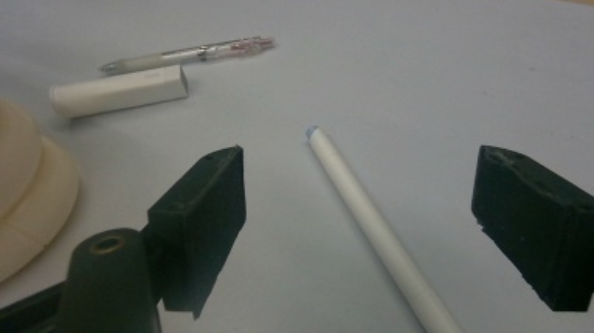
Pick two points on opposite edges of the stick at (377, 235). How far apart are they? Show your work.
True span ≈ 1.3 cm
Opposite edges: (369, 241), (390, 227)
Apparent span = √((390 − 369)² + (241 − 227)²) = 25 px
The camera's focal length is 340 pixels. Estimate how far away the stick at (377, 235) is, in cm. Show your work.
Depth = focal length × true span ÷ apparent span = 340 × 1.3 ÷ 25 = 17.7 cm
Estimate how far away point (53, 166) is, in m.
0.183
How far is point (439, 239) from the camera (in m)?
0.179
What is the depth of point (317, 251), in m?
0.178
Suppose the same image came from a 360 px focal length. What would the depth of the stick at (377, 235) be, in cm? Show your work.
Depth = focal length × true span ÷ apparent span = 360 × 1.3 ÷ 25 = 18.7 cm
